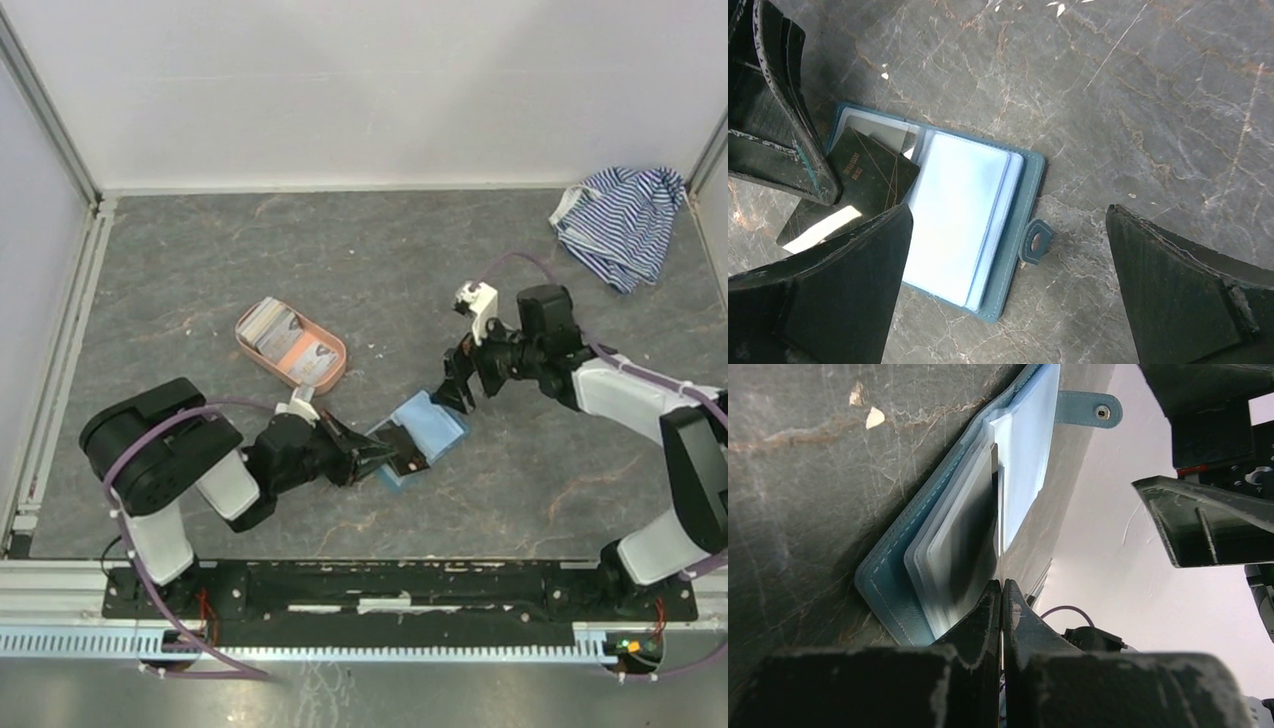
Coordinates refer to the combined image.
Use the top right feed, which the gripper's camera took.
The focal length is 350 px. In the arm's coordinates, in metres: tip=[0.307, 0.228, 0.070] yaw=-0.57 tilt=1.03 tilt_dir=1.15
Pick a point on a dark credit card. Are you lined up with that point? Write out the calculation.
Dark credit card: at (867, 174)
Spot straight below the gripper: (1033, 213)
Gap right in the picture: about -0.101 m
Gap up in the picture: about 0.024 m
Picture right, in the arm's axes = (cos(yaw), sin(yaw)) = (cos(-0.57), sin(-0.57)) = (0.842, -0.540)
Picture up, in the arm's axes = (-sin(yaw), cos(yaw)) = (0.540, 0.842)
Move = gap right * picture right + gap up * picture up = -0.101 * (0.842, -0.540) + 0.024 * (0.540, 0.842) = (-0.072, 0.075) m
New position = tip + move = (0.307, 0.228) + (-0.072, 0.075) = (0.235, 0.303) m
Distance to move = sqrt((-0.072)^2 + 0.075^2) = 0.104 m
Lined up (within 0.02 m)? 0.104 >= 0.02, so no
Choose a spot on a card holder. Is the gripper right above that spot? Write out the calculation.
Card holder: at (966, 211)
Spot straight below the gripper: (1033, 213)
Gap right in the picture: about -0.039 m
Gap up in the picture: about 0.001 m
Picture right, in the arm's axes = (cos(yaw), sin(yaw)) = (cos(-0.57), sin(-0.57)) = (0.842, -0.540)
Picture up, in the arm's axes = (-sin(yaw), cos(yaw)) = (0.540, 0.842)
Move = gap right * picture right + gap up * picture up = -0.039 * (0.842, -0.540) + 0.001 * (0.540, 0.842) = (-0.032, 0.022) m
New position = tip + move = (0.307, 0.228) + (-0.032, 0.022) = (0.275, 0.250) m
Distance to move = sqrt((-0.032)^2 + 0.022^2) = 0.039 m
Lined up (within 0.02 m)? 0.039 >= 0.02, so no
